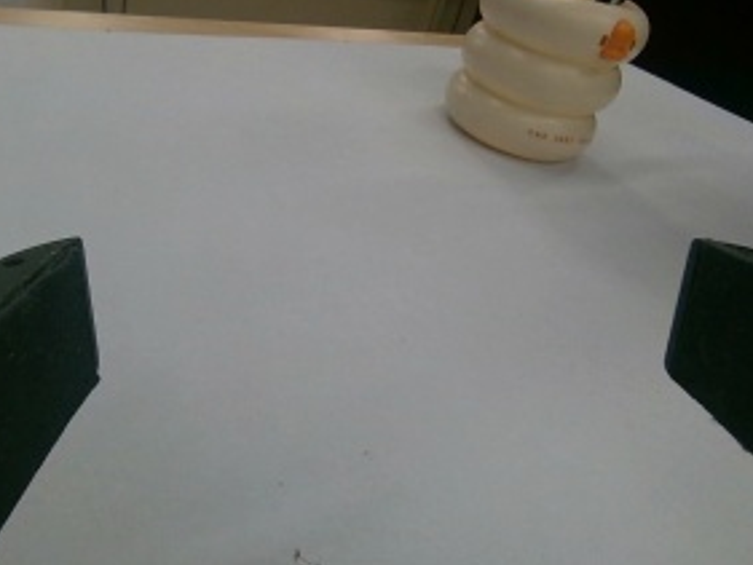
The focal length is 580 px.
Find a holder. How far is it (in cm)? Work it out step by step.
Location: (539, 60)
Edges: (464, 39), (616, 93)
Size in the image = √((616 − 464)² + (93 − 39)²) = 161 px
Real size ≈ 9.8 cm
Distance from the camera = focal length × real size ÷ size in the image = 580 × 9.8 ÷ 161 = 35.3 cm
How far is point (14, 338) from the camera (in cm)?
7.0
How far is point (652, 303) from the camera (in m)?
0.274
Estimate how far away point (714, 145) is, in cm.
49.8
